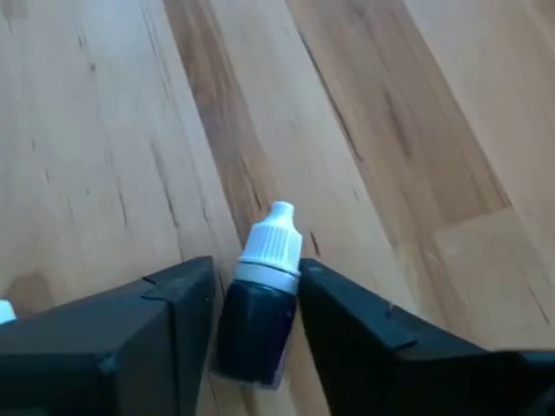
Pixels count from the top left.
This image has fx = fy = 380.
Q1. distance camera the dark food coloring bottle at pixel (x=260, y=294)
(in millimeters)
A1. 78 mm

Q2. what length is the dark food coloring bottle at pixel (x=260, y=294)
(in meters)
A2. 0.040 m

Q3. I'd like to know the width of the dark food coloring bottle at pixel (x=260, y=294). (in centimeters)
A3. 1.5 cm

